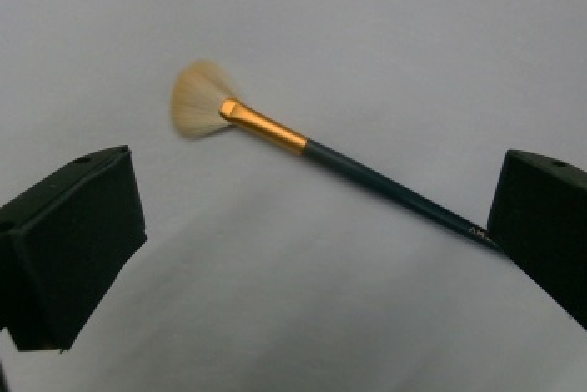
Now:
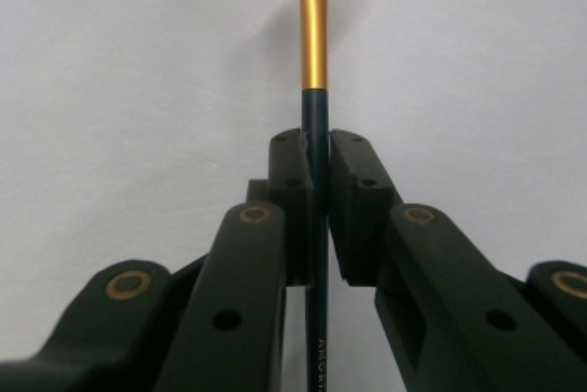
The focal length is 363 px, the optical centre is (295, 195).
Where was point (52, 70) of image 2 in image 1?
[152, 50]
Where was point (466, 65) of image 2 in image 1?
[505, 89]
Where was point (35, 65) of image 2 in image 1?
[139, 45]
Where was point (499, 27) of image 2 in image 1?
[535, 61]
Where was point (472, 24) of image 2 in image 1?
[513, 56]
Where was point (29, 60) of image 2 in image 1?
[134, 40]
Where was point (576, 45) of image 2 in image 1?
out of view
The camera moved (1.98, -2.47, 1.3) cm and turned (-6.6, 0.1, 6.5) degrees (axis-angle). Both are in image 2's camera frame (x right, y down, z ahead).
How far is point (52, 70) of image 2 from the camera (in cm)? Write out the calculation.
In image 1: (152, 50)
Lens distortion: small
Corrected for the turn = (152, 50) rotated by (6.6, -0.1, -6.5) degrees = (125, 17)
Disparity in x = 125 - 52 = 73 px
Pixels from centre = 125 - 295 = -170 px
Depth = (focal length × move right - pixels from centre × move ahead) / disparity = (363 × 1.98 - (-170) × 1.3) / 73 = (718.74 - (-221)) / 73 = 939.74 / 73 = 12.9 cm
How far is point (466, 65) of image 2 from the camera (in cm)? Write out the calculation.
In image 1: (505, 89)
Lens distortion: small
Corrected for the turn = (505, 89) rotated by (6.6, -0.1, -6.5) degrees = (497, 17)
Disparity in y = 17 - 65 = -48 px
Pixels from centre = 17 - 195 = -178 px
Depth = (focal length × move down - pixels from centre × move ahead) / disparity = (363 × (-2.47) - (-178) × 1.3) / (-48) = (-896.61 - (-231.4)) / (-48) = -665.21 / (-48) = 13.9 cm
